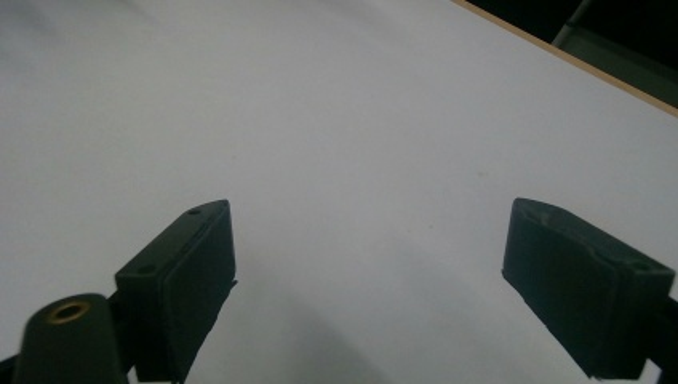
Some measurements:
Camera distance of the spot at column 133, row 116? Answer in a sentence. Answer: Relative to the camera, the spot at column 133, row 116 sits at a depth of 18.7 centimeters.
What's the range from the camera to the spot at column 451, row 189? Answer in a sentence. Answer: From where the picture was taken, the spot at column 451, row 189 is about 20.1 centimeters away.
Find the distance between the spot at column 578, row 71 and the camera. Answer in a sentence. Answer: Looking through the camera, the spot at column 578, row 71 is about 36.0 centimeters away.
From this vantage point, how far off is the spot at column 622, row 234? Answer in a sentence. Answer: Along the camera's viewing axis, the spot at column 622, row 234 is 20.6 centimeters out.
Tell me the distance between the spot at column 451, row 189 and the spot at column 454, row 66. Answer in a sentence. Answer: The distance of the spot at column 451, row 189 from the spot at column 454, row 66 is about 15.8 centimeters.
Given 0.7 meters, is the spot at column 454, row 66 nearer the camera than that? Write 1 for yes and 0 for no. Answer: 1
